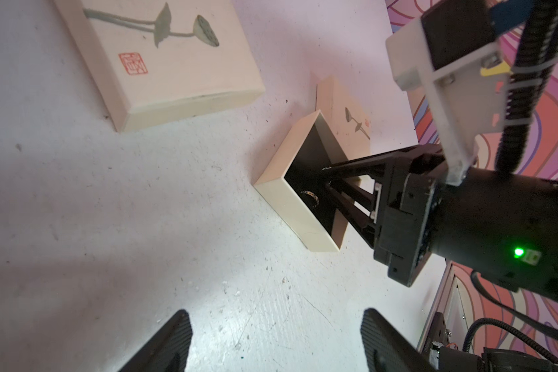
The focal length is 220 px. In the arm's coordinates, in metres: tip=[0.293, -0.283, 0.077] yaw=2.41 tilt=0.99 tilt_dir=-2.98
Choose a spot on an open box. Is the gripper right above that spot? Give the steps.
Open box: pixel (287, 204)
Spot straight below the gripper: (206, 302)
Error right in the picture ≈ 0.054 m
Error up in the picture ≈ 0.063 m
Picture right, in the arm's axes = (cos(yaw), sin(yaw)) = (cos(2.41), sin(2.41)) = (-0.744, 0.668)
Picture up, in the arm's axes = (-sin(yaw), cos(yaw)) = (-0.668, -0.744)
Move = error right * picture right + error up * picture up = 0.054 * (-0.744, 0.668) + 0.063 * (-0.668, -0.744) = (-0.082, -0.011) m
Goal = tip + move = (0.293, -0.283) + (-0.082, -0.011) = (0.211, -0.294) m
Length of the move = sqrt((-0.082)^2 + (-0.011)^2) = 0.083 m
Lined up (within 0.02 m)? 0.083 >= 0.02, so no
